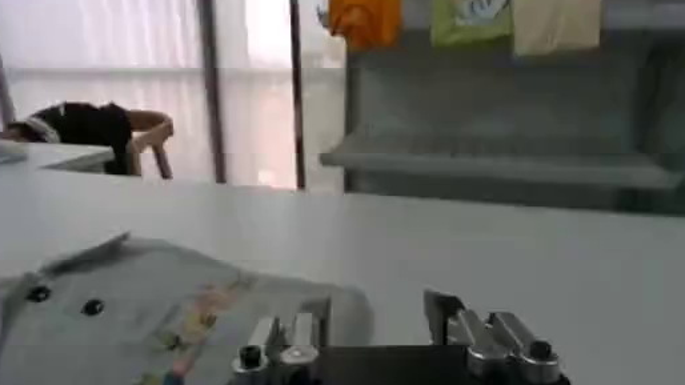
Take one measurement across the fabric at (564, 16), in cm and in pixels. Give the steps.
Actual size ~ 18.7 cm
Edge pixels: (514, 20), (600, 14)
Size in pixels = sqrt((600 - 514)**2 + (20 - 14)**2) = 86 px
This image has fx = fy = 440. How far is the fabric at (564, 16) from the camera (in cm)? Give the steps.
Depth = focal length * actual size / size in pixels = 440 * 18.7 / 86 = 95.7 cm
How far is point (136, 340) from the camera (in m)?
0.302
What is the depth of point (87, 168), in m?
0.930
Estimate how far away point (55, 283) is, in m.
0.370
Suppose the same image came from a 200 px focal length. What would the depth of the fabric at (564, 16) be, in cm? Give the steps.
Depth = focal length * actual size / size in pixels = 200 * 18.7 / 86 = 43.5 cm
